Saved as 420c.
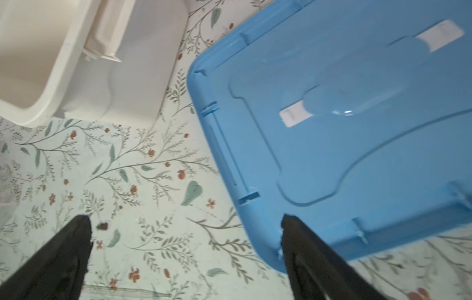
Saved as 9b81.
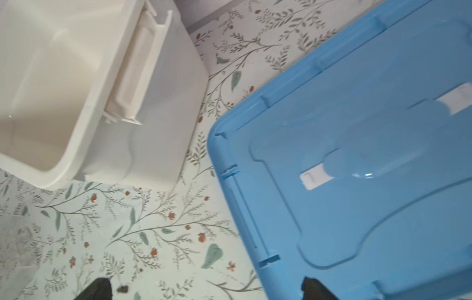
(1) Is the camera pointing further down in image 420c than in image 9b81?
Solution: Yes.
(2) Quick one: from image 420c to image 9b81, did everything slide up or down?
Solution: Down.
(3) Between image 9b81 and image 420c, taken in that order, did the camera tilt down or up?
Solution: Down.
